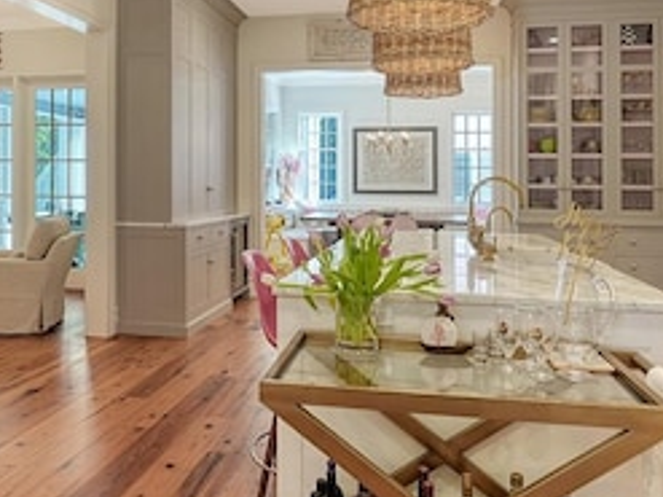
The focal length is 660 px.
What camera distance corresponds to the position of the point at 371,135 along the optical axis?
1022cm

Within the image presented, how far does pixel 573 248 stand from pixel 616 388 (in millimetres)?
625

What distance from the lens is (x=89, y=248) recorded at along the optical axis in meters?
5.14

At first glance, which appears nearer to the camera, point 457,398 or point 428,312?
point 457,398

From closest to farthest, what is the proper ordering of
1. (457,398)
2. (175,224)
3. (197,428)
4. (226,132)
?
(457,398) < (197,428) < (175,224) < (226,132)

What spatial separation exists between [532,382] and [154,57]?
4235 millimetres

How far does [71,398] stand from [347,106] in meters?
7.43

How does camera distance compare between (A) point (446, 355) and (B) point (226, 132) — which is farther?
(B) point (226, 132)

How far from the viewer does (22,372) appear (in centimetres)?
416

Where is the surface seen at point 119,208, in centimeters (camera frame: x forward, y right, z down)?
(519, -171, -34)

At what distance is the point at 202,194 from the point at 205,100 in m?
0.85

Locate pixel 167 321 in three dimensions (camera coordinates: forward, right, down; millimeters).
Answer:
(5182, -1305, 548)

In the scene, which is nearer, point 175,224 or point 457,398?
point 457,398

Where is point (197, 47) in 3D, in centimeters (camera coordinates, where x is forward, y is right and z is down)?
(556, -118, -176)

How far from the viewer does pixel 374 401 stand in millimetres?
1640

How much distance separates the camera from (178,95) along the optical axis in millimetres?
5175

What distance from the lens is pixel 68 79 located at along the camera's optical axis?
276 inches

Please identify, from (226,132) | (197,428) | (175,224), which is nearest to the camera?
(197,428)

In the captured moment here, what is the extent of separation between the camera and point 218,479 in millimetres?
2796

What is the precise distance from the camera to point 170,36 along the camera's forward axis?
4.99 meters

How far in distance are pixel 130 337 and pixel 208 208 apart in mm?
1375

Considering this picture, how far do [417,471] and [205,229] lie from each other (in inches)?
152

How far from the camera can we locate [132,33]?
5040mm
